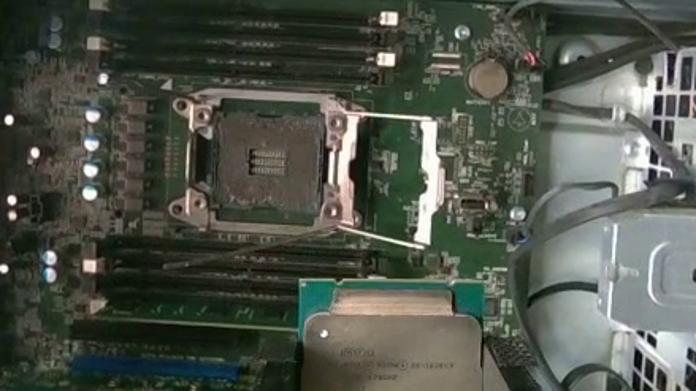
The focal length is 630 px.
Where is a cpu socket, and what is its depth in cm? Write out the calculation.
Pixel: (268, 154)
Opposite edges: (186, 158), (350, 165)
Size in pixels = √((350 - 186)² + (165 - 158)²) = 164 px
Real size ≈ 8.7 cm
Depth = focal length × real size / size in pixels = 630 × 8.7 / 164 = 33.4 cm
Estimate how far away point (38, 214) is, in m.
0.333
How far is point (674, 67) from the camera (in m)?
0.320
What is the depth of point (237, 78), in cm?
33.5
